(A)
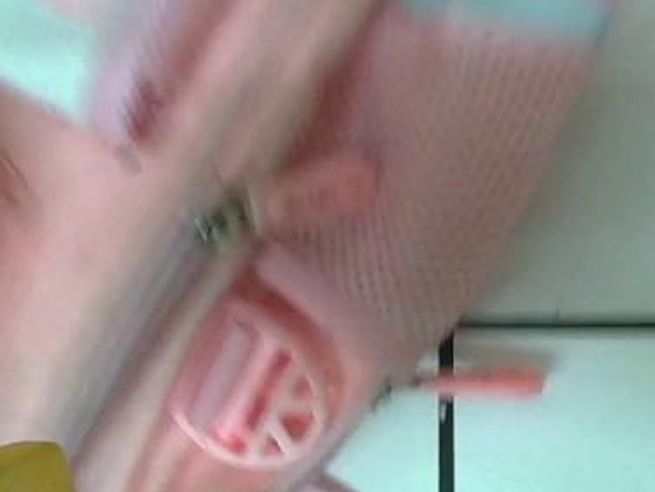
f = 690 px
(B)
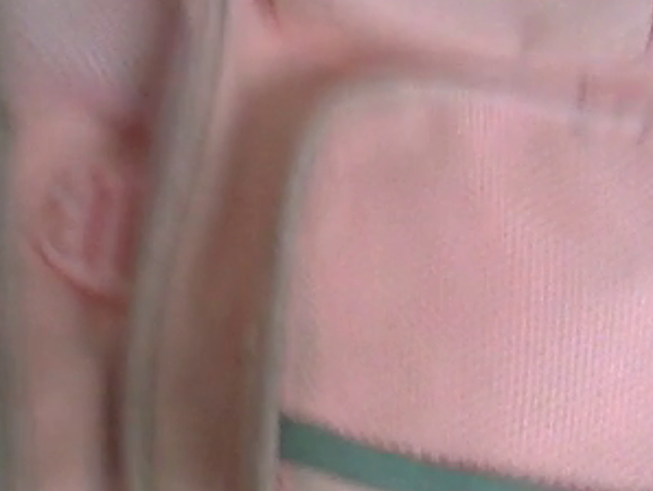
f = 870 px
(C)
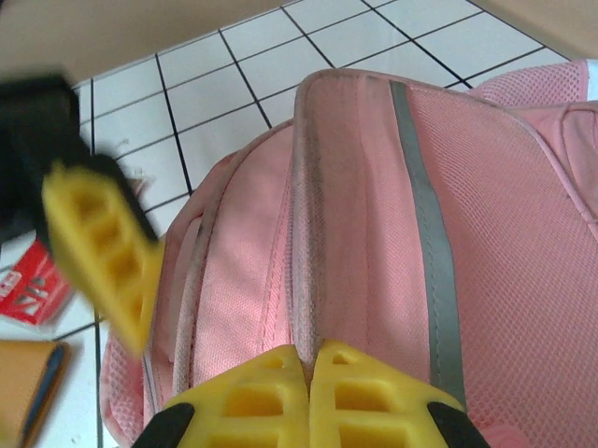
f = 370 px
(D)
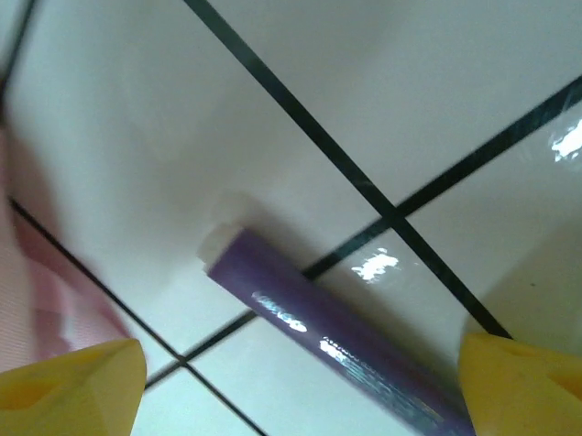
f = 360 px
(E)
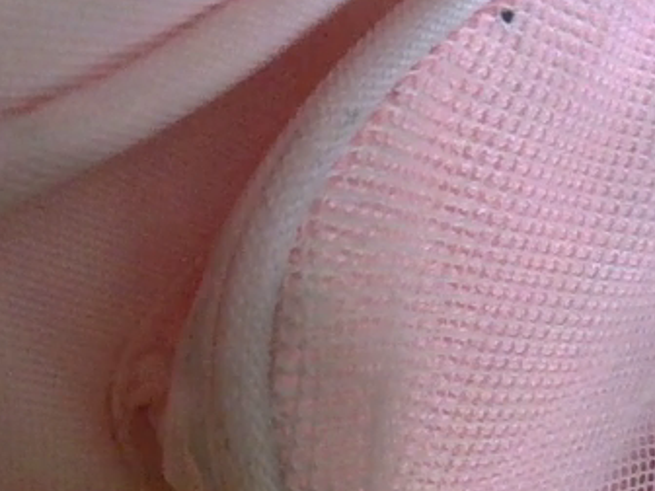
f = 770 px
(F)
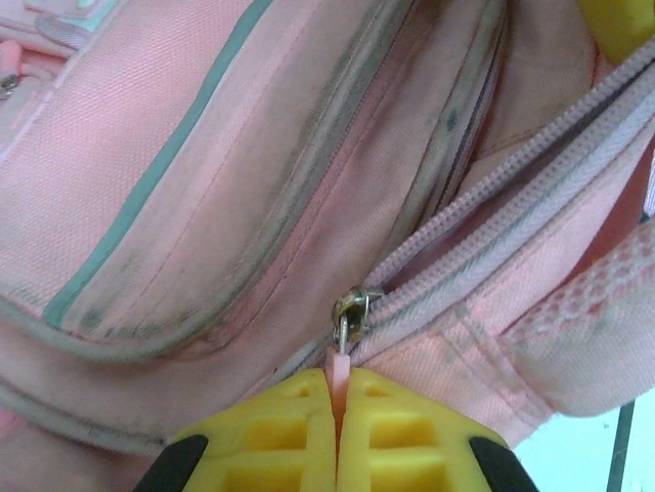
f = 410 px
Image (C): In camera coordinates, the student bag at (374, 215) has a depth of 15.6 cm.
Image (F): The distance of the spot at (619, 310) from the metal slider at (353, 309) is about 5.0 cm.
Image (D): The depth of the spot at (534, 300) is 8.4 cm.
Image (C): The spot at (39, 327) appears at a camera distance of 30.3 cm.
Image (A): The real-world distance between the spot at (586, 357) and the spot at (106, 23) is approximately 13.6 cm.
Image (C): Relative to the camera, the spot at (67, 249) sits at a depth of 12.3 cm.
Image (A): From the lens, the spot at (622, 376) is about 16.3 cm away.
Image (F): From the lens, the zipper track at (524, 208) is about 7.7 cm away.
